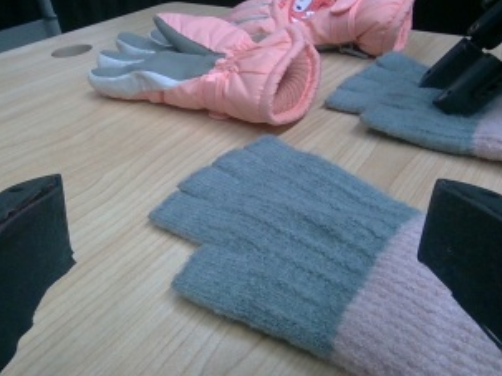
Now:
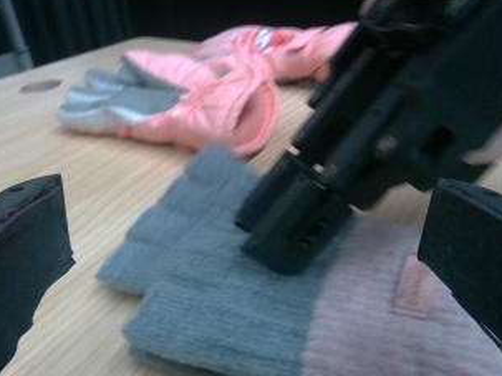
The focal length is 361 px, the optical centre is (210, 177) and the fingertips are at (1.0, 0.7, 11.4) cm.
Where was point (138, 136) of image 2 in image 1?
[172, 102]
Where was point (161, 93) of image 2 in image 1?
[196, 57]
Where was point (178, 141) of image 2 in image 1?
[213, 107]
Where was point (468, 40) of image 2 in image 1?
out of view
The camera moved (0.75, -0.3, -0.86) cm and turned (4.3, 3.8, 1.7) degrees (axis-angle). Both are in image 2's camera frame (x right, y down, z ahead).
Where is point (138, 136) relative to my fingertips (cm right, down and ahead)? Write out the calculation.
Match in image 1: (172, 102)
Lens distortion: small
With the camera's turn undone = (172, 102) rotated by (-4.3, -3.8, -1.7) degrees = (146, 131)
Parallax in x = 146 − 138 = 8 px, too small to triangulate
Estimated depth ≈ 29.0 cm
Right of the camera = (x − centre x) × depth ÷ focal length = (138 − 210) × 29.0 ÷ 361 = -5.8 cm
Down from the camera = (y − centre y) × depth ÷ focal length = (136 − 177) × 29.0 ÷ 361 = -3.3 cm
Offset = (right, down, depth) − fingertips = (-5.8, -3.3, 29.0) − (1.0, 0.7, 11.4) = (-6.8, -4.0, 17.6) cm
Would closing now pinch that exact spot? no
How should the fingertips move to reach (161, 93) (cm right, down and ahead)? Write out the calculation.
Match in image 1: (196, 57)
Lens distortion: small
With the camera's turn undone = (196, 57) rotated by (-4.3, -3.8, -1.7) degrees = (169, 87)
Parallax in x = 169 − 161 = 8 px, too small to triangulate
Estimated depth ≈ 29.4 cm
Right of the camera = (x − centre x) × depth ÷ focal length = (161 − 210) × 29.4 ÷ 361 = -4.0 cm
Down from the camera = (y − centre y) × depth ÷ focal length = (93 − 177) × 29.4 ÷ 361 = -6.8 cm
Offset = (right, down, depth) − fingertips = (-4.0, -6.8, 29.4) − (1.0, 0.7, 11.4) = (-5.0, -7.5, 18.0) cm
Would closing now pinch that exact spot? no
